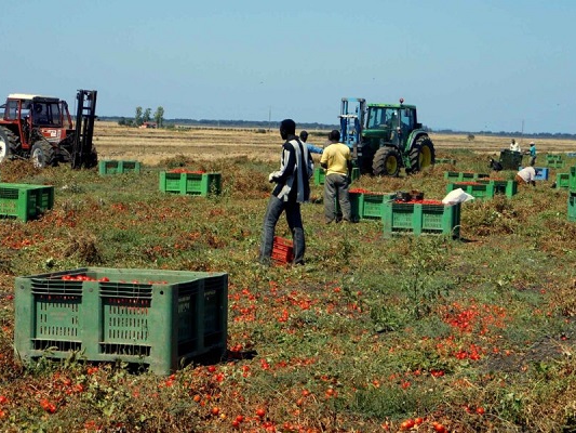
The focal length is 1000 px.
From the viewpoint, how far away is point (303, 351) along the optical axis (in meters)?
8.76

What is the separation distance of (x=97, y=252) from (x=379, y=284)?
4.20 m

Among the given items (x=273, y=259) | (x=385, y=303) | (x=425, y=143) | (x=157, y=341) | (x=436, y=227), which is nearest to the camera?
(x=157, y=341)

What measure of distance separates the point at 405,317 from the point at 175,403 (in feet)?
12.9

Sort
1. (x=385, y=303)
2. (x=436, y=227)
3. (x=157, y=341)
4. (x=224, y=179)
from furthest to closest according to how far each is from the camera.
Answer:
(x=224, y=179)
(x=436, y=227)
(x=385, y=303)
(x=157, y=341)

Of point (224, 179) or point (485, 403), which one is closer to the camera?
point (485, 403)

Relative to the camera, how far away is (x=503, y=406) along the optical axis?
670 centimetres

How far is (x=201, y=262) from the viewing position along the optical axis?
13.3m

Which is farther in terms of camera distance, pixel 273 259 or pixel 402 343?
pixel 273 259

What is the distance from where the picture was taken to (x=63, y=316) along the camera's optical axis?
25.9ft

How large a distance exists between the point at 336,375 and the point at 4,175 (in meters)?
22.4

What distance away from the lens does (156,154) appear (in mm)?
57009

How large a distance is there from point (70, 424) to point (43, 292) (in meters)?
1.77

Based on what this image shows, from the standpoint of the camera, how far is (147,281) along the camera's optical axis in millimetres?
8707

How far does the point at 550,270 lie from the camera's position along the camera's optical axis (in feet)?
46.4

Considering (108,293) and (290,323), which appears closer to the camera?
(108,293)

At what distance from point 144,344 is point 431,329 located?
10.4 ft

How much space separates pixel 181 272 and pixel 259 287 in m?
3.35

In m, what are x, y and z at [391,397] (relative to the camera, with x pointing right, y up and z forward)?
(0.73, -1.27, 7.02)

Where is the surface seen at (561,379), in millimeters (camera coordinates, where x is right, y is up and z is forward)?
(1881, -1119, 6858)

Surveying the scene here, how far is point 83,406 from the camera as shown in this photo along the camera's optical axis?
665cm

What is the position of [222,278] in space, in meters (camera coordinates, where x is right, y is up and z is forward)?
(-0.56, -0.53, 8.46)

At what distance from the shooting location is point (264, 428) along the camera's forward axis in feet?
21.5
